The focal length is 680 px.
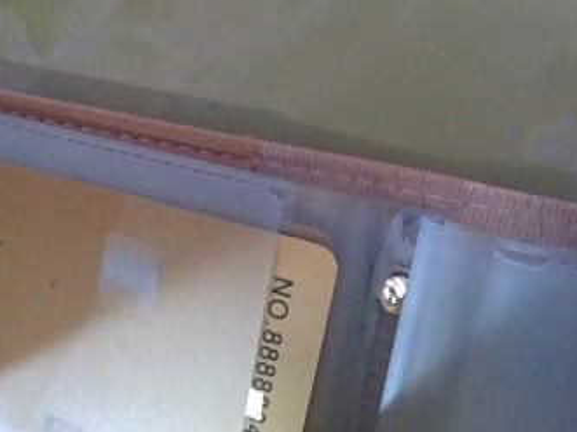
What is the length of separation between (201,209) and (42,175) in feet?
0.09

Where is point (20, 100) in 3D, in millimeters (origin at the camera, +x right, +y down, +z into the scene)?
(-40, -17, 103)

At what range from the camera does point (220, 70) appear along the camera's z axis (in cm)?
9.6

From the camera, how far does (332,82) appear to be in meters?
0.09

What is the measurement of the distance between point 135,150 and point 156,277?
0.02 meters

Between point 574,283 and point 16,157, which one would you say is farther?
point 16,157

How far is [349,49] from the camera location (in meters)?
0.09

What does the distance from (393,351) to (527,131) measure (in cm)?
3.3

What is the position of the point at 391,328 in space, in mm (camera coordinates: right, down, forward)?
(14, 15, 90)

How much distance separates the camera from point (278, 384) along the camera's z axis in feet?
0.31

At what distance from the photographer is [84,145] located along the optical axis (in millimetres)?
99

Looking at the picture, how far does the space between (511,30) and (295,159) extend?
32mm

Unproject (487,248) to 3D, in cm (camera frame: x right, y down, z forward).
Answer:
(2.5, 0.4, 8.4)

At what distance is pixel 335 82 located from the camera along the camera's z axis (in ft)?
0.30

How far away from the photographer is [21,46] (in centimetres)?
10.5

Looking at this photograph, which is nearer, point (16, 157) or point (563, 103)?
point (563, 103)

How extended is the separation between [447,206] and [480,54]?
0.02 metres

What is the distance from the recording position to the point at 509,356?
8.5cm

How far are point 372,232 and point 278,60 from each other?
0.03 m

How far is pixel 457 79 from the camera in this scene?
0.09 meters
